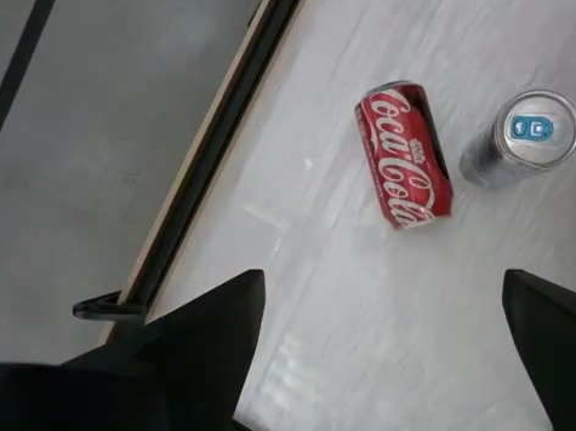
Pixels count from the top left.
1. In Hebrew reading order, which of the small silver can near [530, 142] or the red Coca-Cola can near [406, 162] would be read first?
The small silver can.
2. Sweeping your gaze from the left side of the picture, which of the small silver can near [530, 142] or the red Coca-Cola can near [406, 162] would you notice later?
The small silver can.
